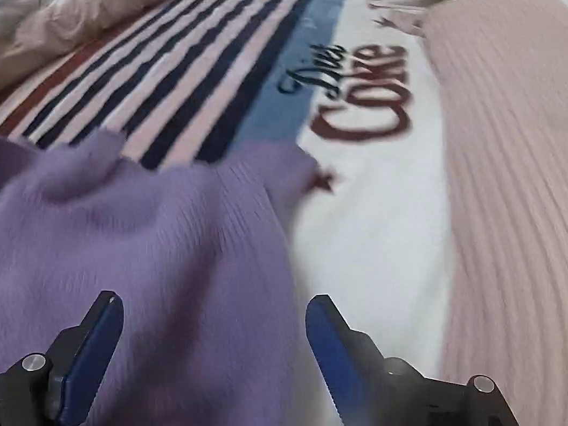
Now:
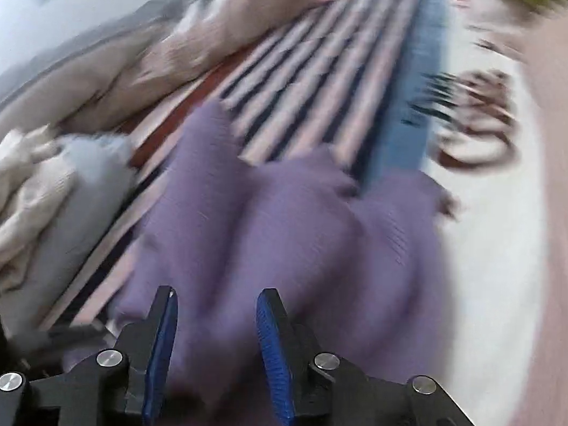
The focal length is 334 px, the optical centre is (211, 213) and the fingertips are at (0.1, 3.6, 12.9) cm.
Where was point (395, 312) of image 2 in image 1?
[240, 298]
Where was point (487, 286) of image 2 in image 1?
[371, 267]
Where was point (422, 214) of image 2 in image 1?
[288, 189]
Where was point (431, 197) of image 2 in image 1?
[299, 170]
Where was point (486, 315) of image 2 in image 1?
[371, 301]
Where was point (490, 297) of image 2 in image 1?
[375, 280]
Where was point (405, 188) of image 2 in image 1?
[269, 156]
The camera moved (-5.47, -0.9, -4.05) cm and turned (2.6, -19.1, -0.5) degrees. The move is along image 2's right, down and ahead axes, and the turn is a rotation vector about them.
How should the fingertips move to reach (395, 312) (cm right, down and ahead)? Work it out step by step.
Match in image 1: (240, 298)
Lens distortion: too large to triangulate
Estimated depth ≈ 19.0 cm
Right of the camera ≈ 12.2 cm
Down from the camera ≈ 6.6 cm
Offset = (right, down, depth) − fingertips = (12.2, 6.6, 19.0) − (0.1, 3.6, 12.9) = (12.1, 3.0, 6.1) cm
Between the fingers? no
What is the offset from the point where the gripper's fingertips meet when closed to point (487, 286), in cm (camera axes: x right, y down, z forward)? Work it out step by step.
Match in image 1: (371, 267)
Lens distortion: too large to triangulate
Estimated depth ≈ 20.2 cm
Right of the camera ≈ 23.1 cm
Down from the camera ≈ 6.1 cm
Offset = (right, down, depth) − fingertips = (23.1, 6.1, 20.2) − (0.1, 3.6, 12.9) = (23.0, 2.5, 7.3) cm
Between the fingers? no
